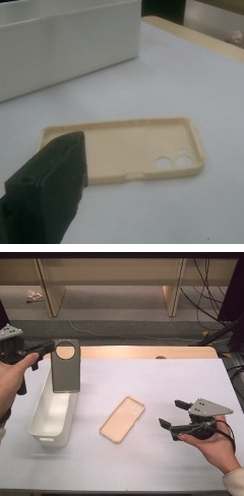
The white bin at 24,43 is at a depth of 33 cm.
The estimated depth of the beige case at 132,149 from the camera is 27 cm.
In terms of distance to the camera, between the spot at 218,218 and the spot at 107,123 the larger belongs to the spot at 107,123.
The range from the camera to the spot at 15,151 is 29 cm.
